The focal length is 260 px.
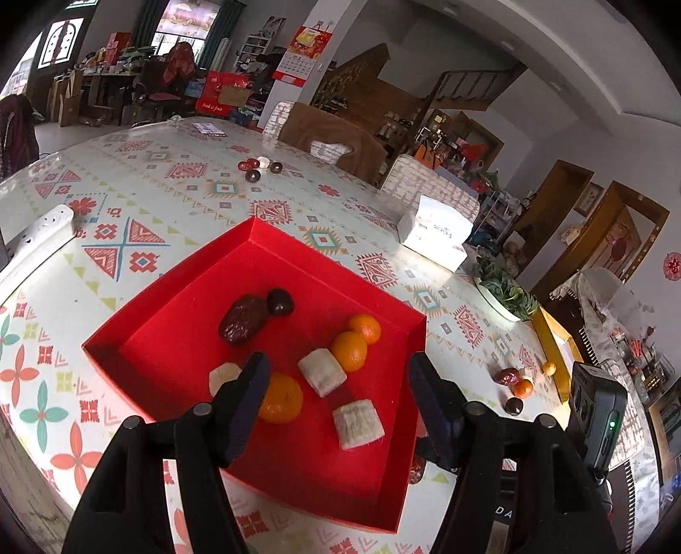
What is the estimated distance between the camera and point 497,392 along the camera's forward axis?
307mm

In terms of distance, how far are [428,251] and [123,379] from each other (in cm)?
51.1

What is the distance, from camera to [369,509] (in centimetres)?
14.0

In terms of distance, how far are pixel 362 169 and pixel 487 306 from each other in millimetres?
666

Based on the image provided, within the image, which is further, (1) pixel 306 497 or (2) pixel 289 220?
(2) pixel 289 220

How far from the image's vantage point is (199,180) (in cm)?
36.1

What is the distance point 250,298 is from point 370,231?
0.327 meters

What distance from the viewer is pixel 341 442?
0.534ft

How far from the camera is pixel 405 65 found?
3322 mm

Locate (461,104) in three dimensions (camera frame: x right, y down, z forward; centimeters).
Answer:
(216.4, -323.7, 343.8)

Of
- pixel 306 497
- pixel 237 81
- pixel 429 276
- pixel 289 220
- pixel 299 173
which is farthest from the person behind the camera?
pixel 237 81

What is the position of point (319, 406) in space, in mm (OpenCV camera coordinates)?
(-16, 95, 193)

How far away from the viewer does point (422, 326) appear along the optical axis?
28.4 cm

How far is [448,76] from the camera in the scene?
10.527 feet

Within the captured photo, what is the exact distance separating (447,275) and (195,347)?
46.9 centimetres

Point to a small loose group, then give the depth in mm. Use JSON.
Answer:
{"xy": [516, 385], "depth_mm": 310}

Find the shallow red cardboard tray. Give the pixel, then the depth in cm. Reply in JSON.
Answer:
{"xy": [179, 306], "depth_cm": 19.7}

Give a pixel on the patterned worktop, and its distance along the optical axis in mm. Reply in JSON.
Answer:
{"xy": [140, 200], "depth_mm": 265}

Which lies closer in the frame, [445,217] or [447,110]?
[445,217]

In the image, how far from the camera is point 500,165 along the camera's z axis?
12.371 feet
